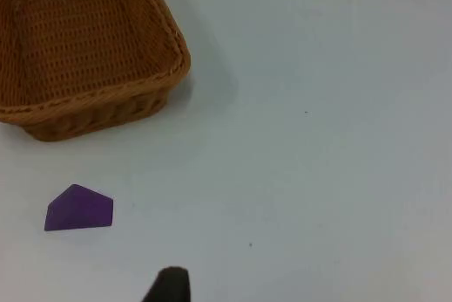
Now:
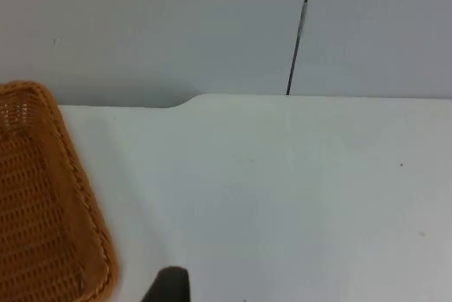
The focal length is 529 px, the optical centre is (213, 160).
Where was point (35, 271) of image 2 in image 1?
[114, 78]
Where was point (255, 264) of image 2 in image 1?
[317, 85]
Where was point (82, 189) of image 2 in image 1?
[158, 6]
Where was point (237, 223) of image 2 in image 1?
[301, 56]
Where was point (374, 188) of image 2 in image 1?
[439, 34]
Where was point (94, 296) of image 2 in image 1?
[168, 74]
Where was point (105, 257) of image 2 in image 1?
[179, 49]
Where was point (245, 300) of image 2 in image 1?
[306, 110]
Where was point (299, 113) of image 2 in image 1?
out of view
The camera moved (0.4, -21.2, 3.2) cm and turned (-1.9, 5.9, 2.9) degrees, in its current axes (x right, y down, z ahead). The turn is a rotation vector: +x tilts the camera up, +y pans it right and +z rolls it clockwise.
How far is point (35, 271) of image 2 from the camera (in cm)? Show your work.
Same point in image 1: (114, 78)
Lens distortion: small
Corrected for the turn = (114, 78) rotated by (1.9, -5.9, -2.9) degrees = (51, 64)
Parallax in y = 64 − 271 = -207 px
Pixels from centre = 64 − 160 = -96 px
Depth = (focal length × move down − pixels from centre × move ahead) ÷ parallax = (529 × (-21.2) − (-96) × 3.2) ÷ (-207) = (-11214.8 − (-307.2)) ÷ (-207) = -10907.6 ÷ (-207) = 52.7 cm
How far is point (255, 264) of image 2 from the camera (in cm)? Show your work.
Same point in image 1: (317, 85)
Lens distortion: small
Corrected for the turn = (317, 85) rotated by (1.9, -5.9, -2.9) degrees = (257, 64)
Parallax in y = 64 − 264 = -200 px
Pixels from centre = 64 − 160 = -96 px
Depth = (focal length × move down − pixels from centre × move ahead) ÷ parallax = (529 × (-21.2) − (-96) × 3.2) ÷ (-200) = (-11214.8 − (-307.2)) ÷ (-200) = -10907.6 ÷ (-200) = 54.5 cm
